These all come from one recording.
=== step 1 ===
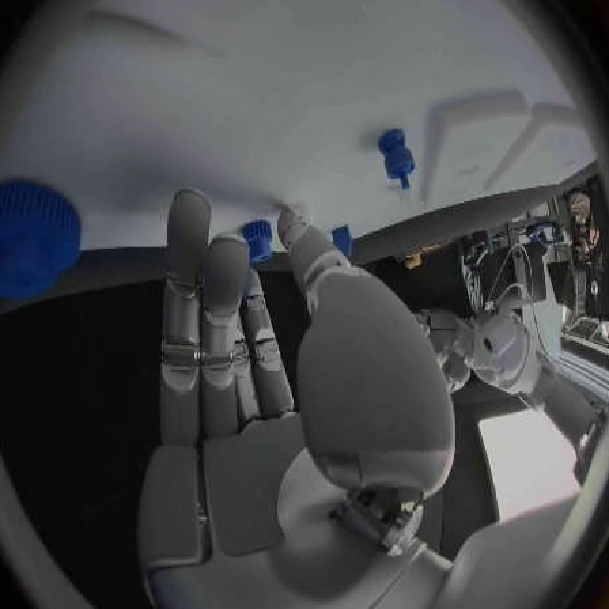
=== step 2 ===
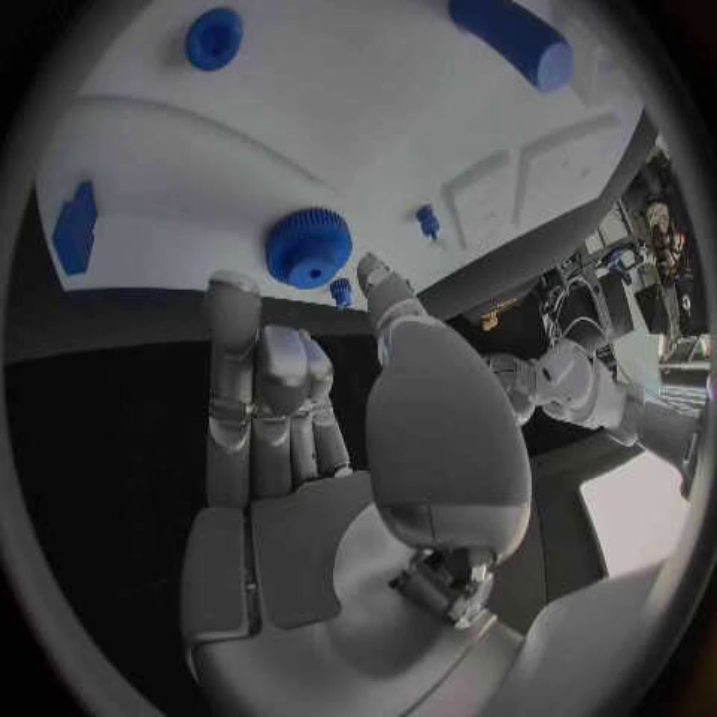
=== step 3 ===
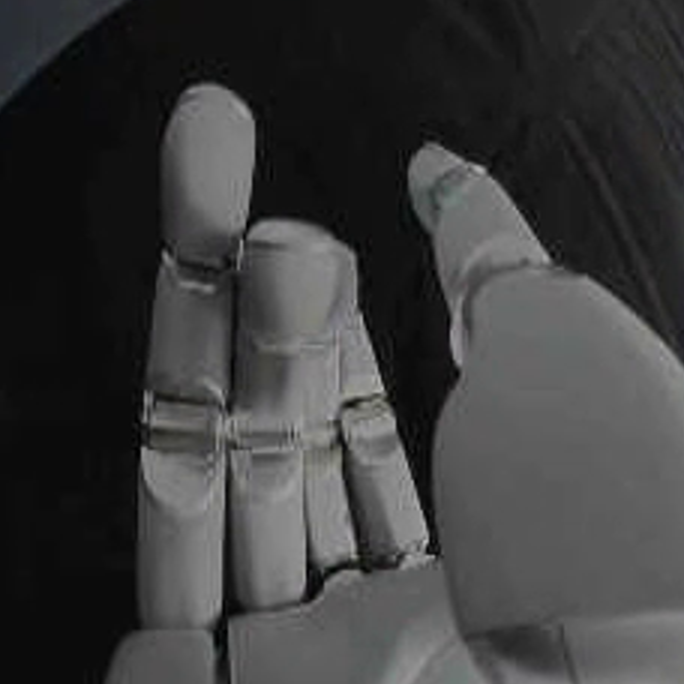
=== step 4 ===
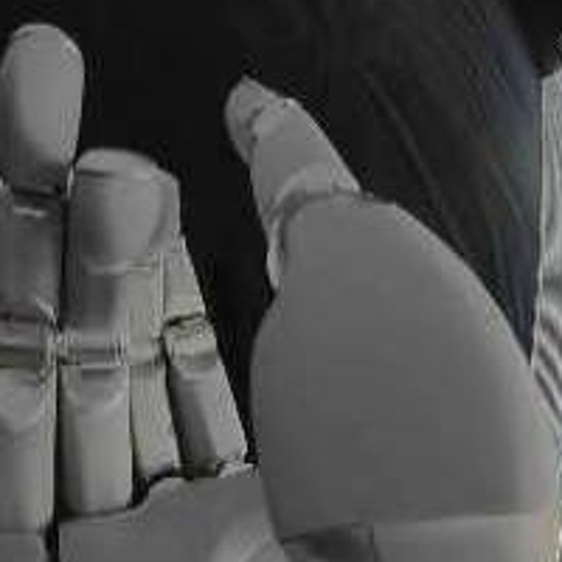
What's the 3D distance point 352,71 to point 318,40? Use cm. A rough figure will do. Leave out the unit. 13
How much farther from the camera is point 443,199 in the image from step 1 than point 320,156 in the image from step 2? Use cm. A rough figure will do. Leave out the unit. 7
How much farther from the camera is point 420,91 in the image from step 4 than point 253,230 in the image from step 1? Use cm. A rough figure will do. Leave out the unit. 108
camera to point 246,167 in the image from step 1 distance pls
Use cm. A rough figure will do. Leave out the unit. 7
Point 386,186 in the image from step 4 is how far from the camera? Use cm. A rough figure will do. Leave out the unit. 102
